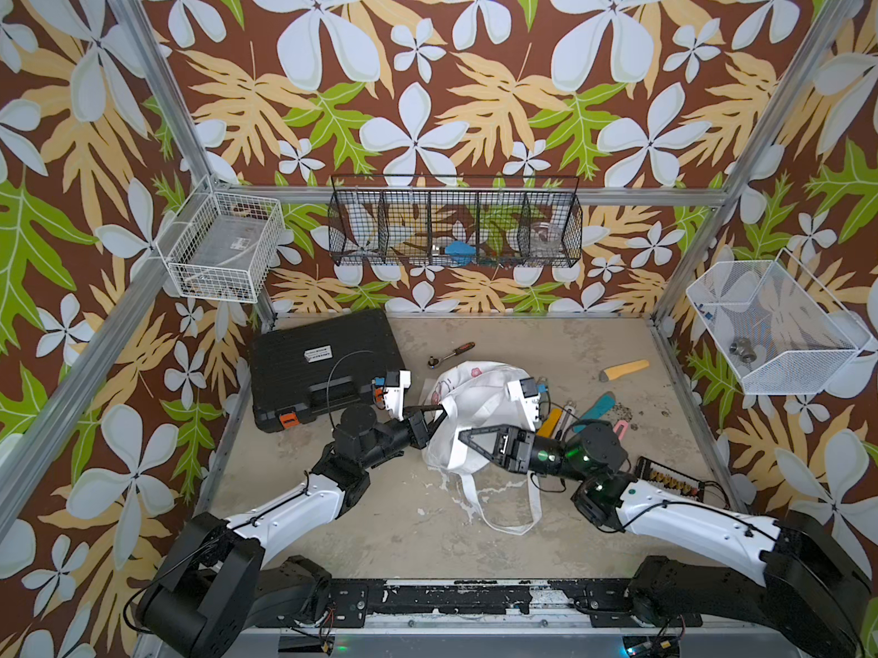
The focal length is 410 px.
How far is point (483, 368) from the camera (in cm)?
84.3
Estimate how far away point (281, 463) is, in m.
0.941
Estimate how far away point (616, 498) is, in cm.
58.5
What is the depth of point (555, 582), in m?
0.787
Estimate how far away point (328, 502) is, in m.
0.587
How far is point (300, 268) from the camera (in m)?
1.121
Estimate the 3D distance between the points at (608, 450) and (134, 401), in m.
0.784
